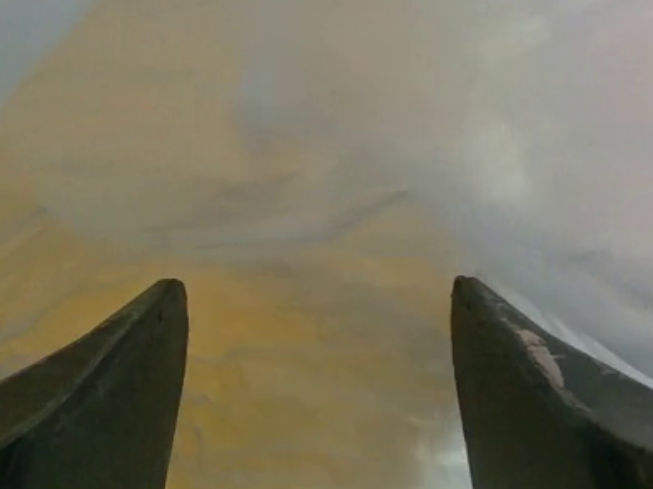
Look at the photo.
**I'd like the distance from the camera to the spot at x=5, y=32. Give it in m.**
about 0.195 metres

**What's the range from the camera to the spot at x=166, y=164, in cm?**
about 18.0 centimetres

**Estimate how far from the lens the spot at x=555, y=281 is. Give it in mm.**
about 174 millimetres

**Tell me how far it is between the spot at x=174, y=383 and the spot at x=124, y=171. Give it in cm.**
about 6.9 centimetres

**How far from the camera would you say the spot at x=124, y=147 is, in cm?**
about 18.3 centimetres

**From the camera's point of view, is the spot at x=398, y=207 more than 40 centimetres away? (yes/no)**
no

